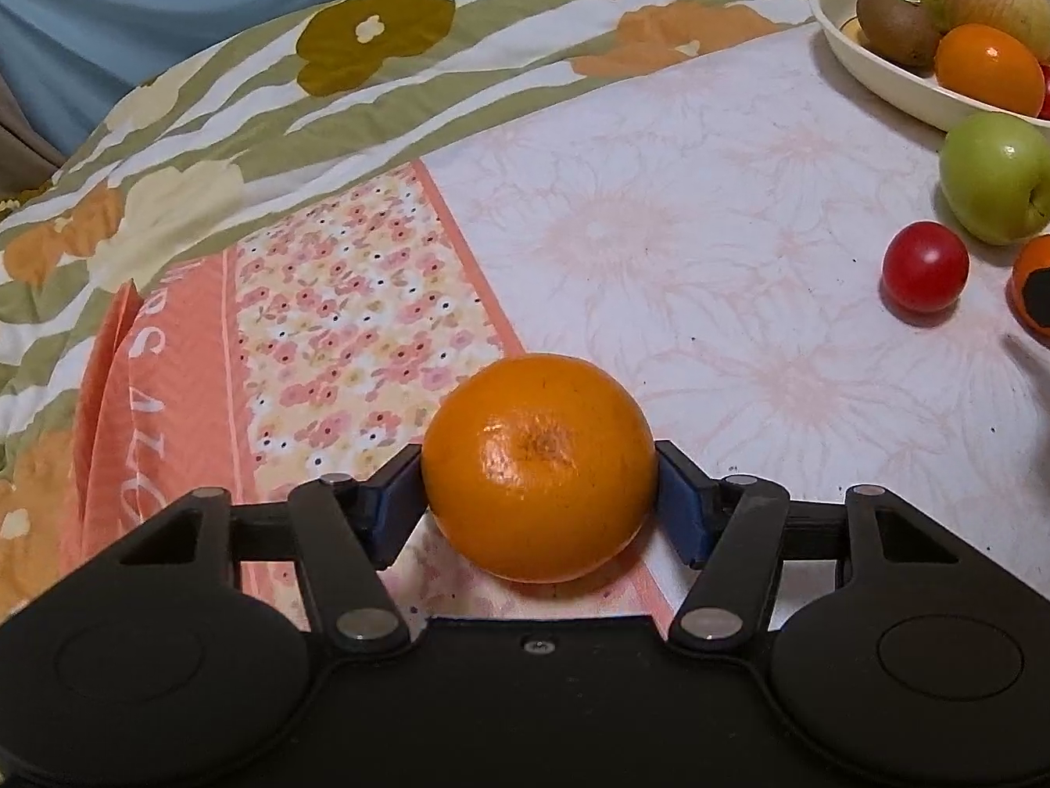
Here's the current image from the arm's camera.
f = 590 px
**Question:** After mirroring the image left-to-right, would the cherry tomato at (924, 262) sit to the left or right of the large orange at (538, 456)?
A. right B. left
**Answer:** B

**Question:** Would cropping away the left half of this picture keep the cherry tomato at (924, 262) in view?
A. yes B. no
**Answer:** A

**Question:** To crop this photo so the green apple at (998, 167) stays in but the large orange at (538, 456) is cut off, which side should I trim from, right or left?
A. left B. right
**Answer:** A

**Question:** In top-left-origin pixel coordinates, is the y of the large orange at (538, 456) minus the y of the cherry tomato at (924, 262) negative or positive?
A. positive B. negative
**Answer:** A

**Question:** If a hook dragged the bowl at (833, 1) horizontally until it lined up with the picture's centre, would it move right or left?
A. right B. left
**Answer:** B

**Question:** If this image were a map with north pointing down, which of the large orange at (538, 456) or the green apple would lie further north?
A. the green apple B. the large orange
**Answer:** B

